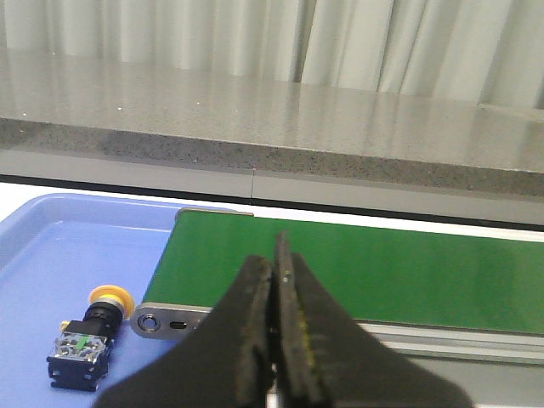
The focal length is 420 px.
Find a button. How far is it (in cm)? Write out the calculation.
Pixel: (88, 334)
Edge pixels: (61, 326), (112, 347)
Apparent size = sqrt((112 - 61)**2 + (347 - 326)**2) = 55 px
True size ~ 4.2 cm
Distance from the camera = focal length * true size / apparent size = 420 * 4.2 / 55 = 32.1 cm
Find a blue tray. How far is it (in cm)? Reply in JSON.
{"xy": [59, 255], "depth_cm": 44.6}
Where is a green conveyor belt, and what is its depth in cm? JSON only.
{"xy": [357, 268], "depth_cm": 36.3}
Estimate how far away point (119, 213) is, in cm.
50.5
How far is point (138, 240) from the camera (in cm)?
48.6
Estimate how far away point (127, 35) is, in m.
1.020
